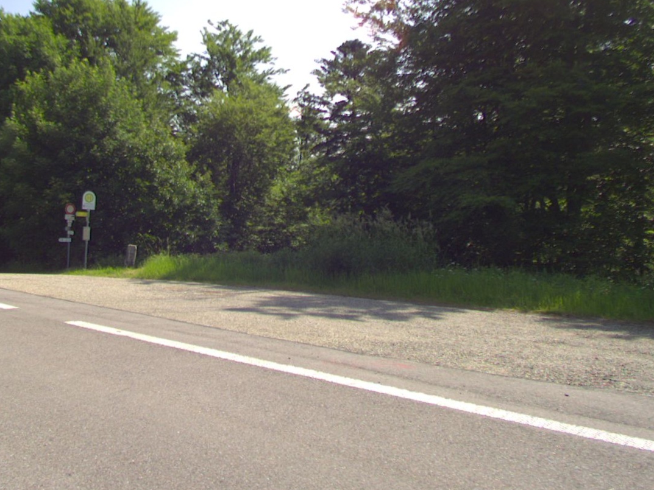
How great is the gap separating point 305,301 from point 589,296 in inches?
244

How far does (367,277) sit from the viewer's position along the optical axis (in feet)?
55.3

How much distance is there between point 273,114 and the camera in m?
33.5

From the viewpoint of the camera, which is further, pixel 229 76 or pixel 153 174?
pixel 229 76

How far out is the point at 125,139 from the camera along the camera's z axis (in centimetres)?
2308

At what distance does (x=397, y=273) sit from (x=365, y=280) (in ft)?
2.97

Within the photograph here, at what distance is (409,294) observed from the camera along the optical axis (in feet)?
51.5

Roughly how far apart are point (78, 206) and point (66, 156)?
2114mm

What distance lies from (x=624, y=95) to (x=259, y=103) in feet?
62.3

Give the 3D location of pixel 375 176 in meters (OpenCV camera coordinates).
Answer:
(2.81, -4.01, 37.41)

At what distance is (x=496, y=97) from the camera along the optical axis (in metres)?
21.7

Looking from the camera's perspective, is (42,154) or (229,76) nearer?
(42,154)

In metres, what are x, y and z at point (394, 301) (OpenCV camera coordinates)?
(1.51, 1.28, 15.01)

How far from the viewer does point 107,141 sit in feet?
77.0

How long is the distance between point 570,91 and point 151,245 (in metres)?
15.9

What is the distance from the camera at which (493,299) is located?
591 inches

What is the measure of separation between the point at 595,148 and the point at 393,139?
13.7 m

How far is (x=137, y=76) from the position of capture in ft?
102

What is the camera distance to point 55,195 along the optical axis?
2311 cm

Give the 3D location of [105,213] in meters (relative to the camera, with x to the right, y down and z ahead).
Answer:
(-9.20, -1.23, 24.24)

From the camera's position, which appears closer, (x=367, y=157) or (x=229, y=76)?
(x=367, y=157)

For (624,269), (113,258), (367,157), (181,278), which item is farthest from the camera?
(367,157)

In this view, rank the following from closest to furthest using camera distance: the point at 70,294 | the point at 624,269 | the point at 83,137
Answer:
1. the point at 70,294
2. the point at 624,269
3. the point at 83,137
